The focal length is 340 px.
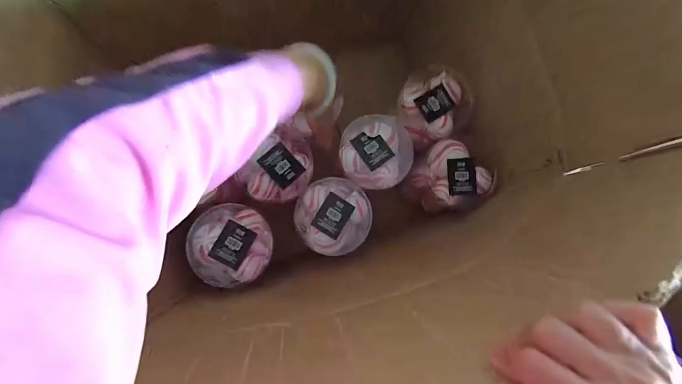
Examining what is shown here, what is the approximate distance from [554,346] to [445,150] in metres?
0.414

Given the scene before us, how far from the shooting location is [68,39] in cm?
40.8

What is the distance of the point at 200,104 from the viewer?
0.645 feet

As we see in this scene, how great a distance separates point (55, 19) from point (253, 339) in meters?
0.423

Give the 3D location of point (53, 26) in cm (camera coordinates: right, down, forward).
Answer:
(-33.0, -19.0, 38.7)

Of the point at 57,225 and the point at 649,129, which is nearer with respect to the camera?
the point at 57,225

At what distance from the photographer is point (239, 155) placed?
0.804ft

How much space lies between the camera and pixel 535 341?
0.680 feet

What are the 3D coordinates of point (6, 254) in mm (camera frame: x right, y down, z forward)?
(-106, 20, 107)

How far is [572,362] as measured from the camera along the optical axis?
193 mm

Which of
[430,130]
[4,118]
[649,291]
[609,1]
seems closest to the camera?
[4,118]

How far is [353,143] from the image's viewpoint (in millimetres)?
562

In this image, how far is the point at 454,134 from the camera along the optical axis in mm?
623

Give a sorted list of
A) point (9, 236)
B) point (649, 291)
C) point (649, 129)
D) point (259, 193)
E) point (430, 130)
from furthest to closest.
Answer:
point (430, 130) > point (259, 193) > point (649, 129) > point (649, 291) > point (9, 236)

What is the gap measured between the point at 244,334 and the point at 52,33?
407mm

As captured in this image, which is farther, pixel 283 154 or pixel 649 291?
pixel 283 154

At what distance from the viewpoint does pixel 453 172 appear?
572 millimetres

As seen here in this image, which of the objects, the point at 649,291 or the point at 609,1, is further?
the point at 609,1

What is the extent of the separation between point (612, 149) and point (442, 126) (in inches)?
9.98

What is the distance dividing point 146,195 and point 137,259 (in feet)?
0.117

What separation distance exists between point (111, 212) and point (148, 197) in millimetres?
27

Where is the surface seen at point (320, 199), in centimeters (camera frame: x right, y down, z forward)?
(-3.3, 1.2, 54.4)

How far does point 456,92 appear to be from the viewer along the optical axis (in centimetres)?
60.5
